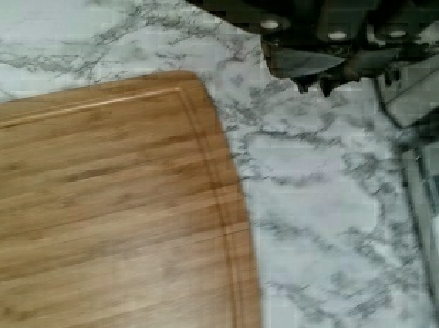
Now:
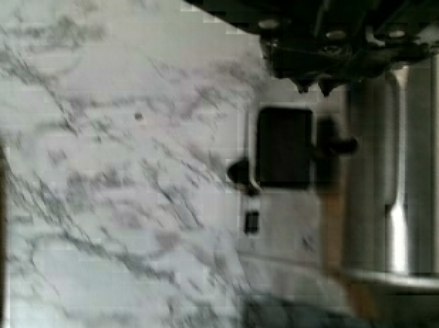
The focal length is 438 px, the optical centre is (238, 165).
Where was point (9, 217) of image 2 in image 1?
[223, 128]
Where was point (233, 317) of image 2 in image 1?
[391, 158]
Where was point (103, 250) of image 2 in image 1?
[289, 135]
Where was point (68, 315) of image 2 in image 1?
[282, 182]
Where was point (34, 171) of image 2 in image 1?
[227, 94]
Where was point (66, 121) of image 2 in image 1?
[233, 55]
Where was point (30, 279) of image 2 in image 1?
[250, 165]
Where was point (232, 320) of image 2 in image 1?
[391, 160]
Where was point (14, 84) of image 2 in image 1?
[193, 40]
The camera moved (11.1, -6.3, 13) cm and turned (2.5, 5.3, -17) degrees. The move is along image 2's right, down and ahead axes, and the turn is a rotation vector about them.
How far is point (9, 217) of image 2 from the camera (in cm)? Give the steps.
Match in image 1: (223, 128)
Lens distortion: small
Corrected for the turn = (223, 128) rotated by (-2.5, -5.3, 17) degrees = (192, 138)
Parallax in x = 192 - 9 = 183 px
Pixels from centre = 192 - 238 = -46 px
Depth = (focal length * move right - pixels from centre * move ahead) / parallax = (438 * 11.1 - (-46) * 13) / 183 = (4861.8 - (-598)) / 183 = 5459.8 / 183 = 29.8 cm
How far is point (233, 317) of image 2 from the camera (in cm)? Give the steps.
Match in image 1: (391, 158)
Lens distortion: small
Corrected for the turn = (391, 158) rotated by (-2.5, -5.3, 17) degrees = (340, 215)
Parallax in x = 340 - 233 = 107 px
Pixels from centre = 340 - 238 = 102 px
Depth = (focal length * move right - pixels from centre * move ahead) / parallax = (438 * 11.1 - 102 * 13) / 107 = (4861.8 - 1326) / 107 = 3535.8 / 107 = 33.0 cm
